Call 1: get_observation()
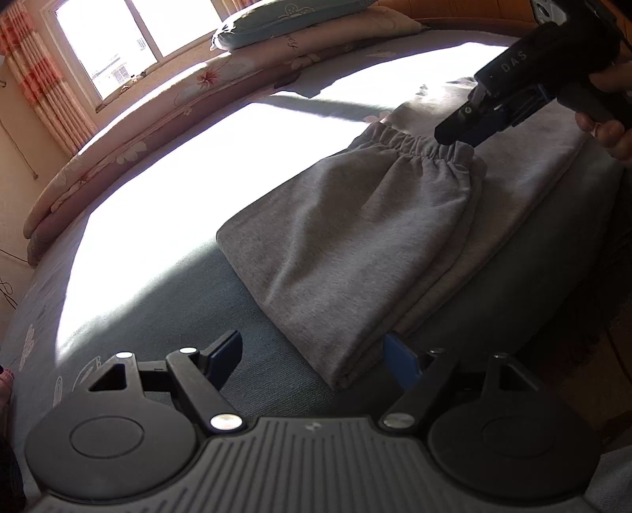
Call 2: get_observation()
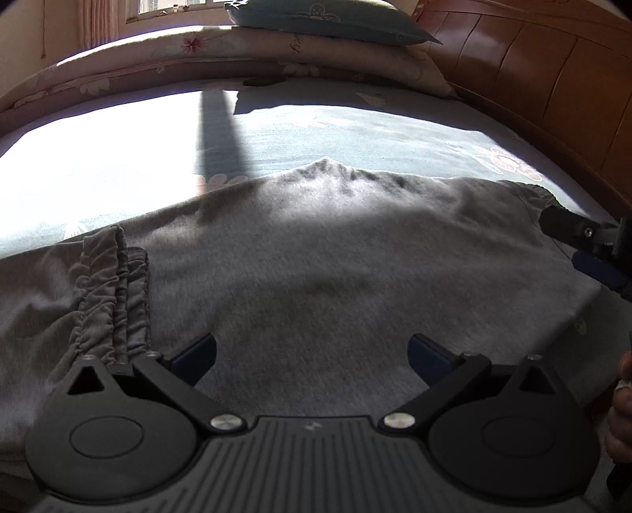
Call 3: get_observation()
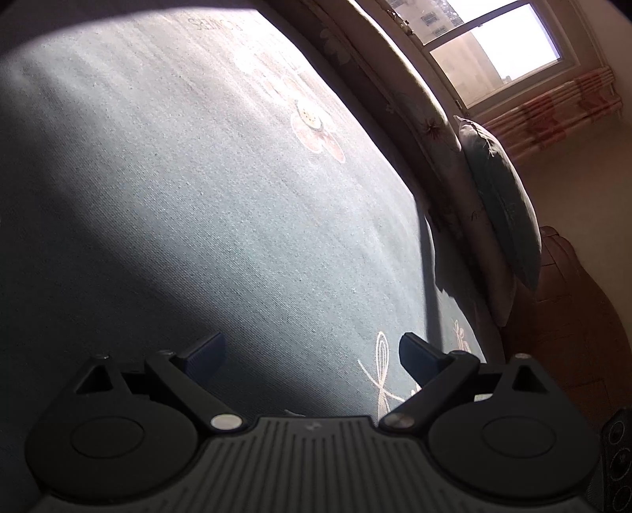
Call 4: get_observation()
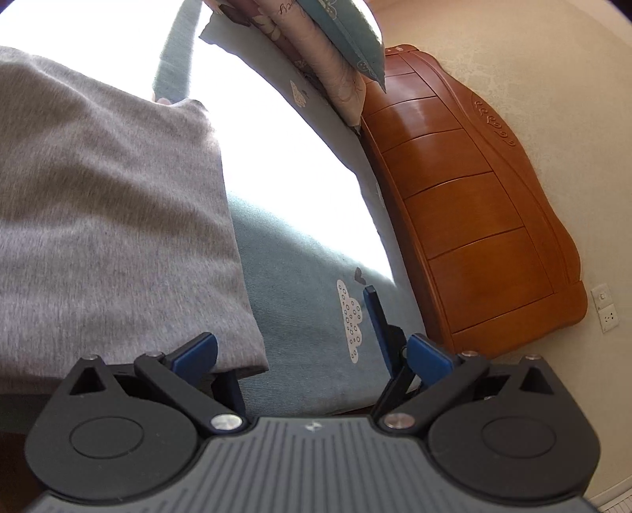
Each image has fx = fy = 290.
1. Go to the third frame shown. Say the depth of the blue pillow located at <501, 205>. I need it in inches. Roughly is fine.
33 in
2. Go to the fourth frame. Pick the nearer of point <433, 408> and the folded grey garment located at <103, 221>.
Point <433, 408>
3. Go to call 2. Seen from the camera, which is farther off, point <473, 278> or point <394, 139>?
Point <394, 139>
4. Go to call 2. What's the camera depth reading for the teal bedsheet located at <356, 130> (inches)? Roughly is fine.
18 in
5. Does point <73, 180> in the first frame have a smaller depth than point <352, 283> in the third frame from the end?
No
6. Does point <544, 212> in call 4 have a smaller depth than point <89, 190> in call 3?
No
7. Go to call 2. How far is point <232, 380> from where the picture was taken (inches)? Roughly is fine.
6 in
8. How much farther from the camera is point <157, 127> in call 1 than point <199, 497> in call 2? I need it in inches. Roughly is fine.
33 in
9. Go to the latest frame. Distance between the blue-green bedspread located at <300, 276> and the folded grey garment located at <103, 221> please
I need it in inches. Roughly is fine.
10 in
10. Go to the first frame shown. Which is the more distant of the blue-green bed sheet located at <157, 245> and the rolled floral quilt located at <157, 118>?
The rolled floral quilt
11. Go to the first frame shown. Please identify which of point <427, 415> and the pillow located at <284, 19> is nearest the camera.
Point <427, 415>
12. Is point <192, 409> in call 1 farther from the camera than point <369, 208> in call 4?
No
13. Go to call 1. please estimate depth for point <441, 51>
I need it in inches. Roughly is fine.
23 in
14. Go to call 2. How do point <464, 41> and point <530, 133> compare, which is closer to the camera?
Point <530, 133>
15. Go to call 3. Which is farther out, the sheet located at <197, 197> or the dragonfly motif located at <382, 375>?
The dragonfly motif
